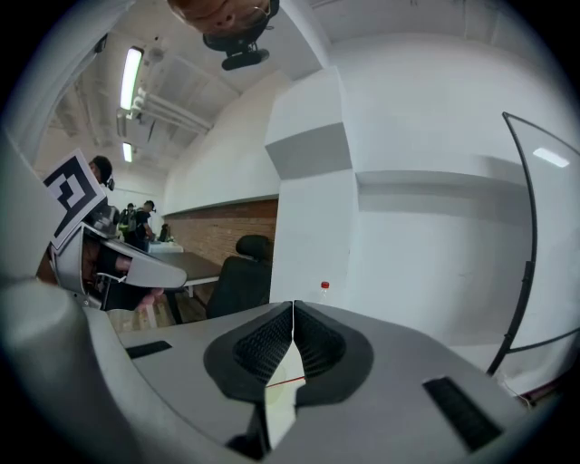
whether point (412, 173) is farther from the viewer than point (181, 136)
No.
Can you measure point (245, 262) to point (181, 136)?
roughly 3.12 m
I'd like the distance from the camera to point (232, 214).
Its depth is about 1.26 m.
Can you measure point (207, 265) to point (232, 214)?
Best guess: 0.60 m.
